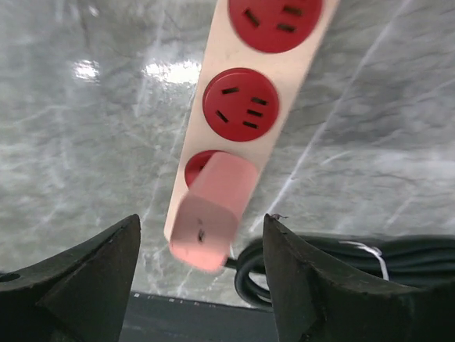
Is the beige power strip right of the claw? Yes.
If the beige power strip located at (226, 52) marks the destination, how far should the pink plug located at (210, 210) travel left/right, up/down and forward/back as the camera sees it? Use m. Right: 0.007 meters; up: 0.069 meters; forward: 0.004 meters.
